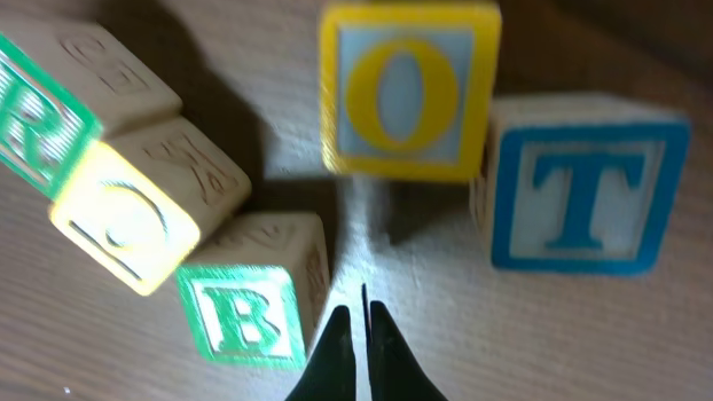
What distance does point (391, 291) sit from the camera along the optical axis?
117mm

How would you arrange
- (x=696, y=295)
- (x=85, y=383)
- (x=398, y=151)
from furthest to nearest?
(x=85, y=383), (x=696, y=295), (x=398, y=151)

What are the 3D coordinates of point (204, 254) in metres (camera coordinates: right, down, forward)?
(-0.037, 0.013, 0.089)

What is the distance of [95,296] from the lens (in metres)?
0.137

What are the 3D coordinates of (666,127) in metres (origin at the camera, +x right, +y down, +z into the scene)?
(0.051, -0.012, 0.062)

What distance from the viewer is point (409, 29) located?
0.061 meters

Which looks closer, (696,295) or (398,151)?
(398,151)

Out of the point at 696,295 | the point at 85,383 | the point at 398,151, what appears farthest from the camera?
the point at 85,383

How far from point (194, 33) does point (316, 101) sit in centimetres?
3.6

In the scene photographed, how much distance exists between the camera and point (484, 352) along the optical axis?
12.1 cm

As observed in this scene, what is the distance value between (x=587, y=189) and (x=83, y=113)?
10.0 cm

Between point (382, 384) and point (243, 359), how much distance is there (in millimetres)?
49

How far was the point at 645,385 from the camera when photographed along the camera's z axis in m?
0.117

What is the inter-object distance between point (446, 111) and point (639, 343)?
10.1 cm

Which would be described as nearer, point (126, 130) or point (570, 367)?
point (126, 130)

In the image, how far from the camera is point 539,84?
89mm

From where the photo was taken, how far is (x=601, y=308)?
0.109 metres

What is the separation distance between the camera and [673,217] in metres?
0.096

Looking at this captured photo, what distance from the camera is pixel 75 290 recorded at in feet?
0.452

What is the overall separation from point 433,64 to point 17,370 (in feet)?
0.709

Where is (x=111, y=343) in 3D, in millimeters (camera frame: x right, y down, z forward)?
(-98, 57, 146)

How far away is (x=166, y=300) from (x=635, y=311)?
151mm

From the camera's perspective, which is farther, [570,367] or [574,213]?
[570,367]
